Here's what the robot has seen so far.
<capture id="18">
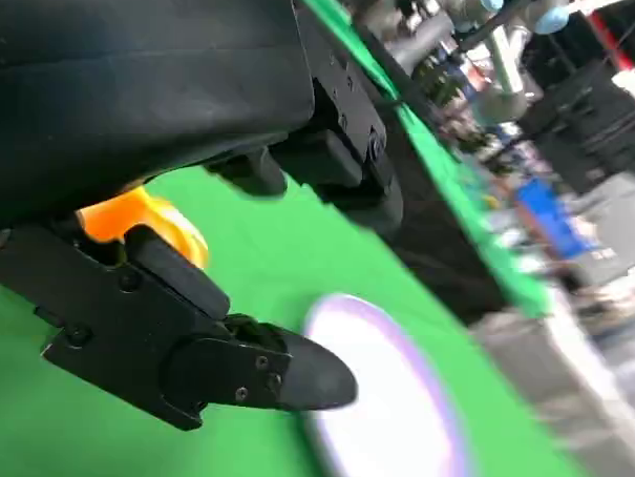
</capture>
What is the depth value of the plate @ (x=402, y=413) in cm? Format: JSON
{"value_cm": 34.4}
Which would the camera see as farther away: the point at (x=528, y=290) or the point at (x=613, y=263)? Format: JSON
{"value": "point at (x=613, y=263)"}
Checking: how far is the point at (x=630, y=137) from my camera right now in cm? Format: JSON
{"value_cm": 190.7}
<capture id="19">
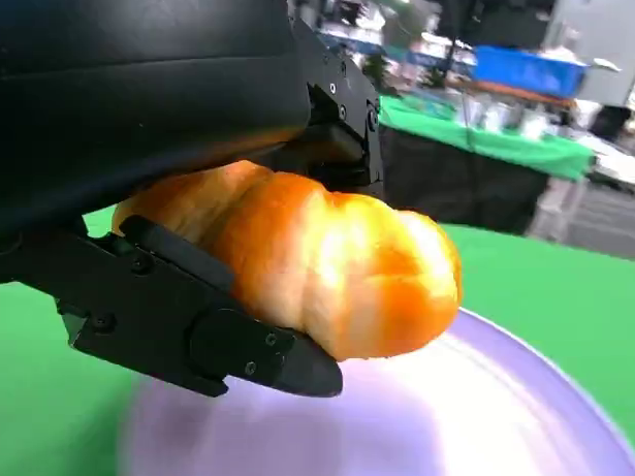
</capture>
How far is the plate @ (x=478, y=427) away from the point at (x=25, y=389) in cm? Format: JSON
{"value_cm": 19.2}
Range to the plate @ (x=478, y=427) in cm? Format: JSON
{"value_cm": 17.8}
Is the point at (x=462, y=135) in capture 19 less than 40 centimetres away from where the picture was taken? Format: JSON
{"value": false}
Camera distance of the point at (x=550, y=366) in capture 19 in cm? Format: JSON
{"value_cm": 18.9}
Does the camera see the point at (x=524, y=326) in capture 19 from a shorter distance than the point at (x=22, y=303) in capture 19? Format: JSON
{"value": false}
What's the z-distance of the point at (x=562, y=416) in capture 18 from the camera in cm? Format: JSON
{"value_cm": 121.4}
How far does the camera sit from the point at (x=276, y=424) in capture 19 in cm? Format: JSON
{"value_cm": 16.4}
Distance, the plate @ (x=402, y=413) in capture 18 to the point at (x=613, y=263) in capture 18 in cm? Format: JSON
{"value_cm": 123.6}
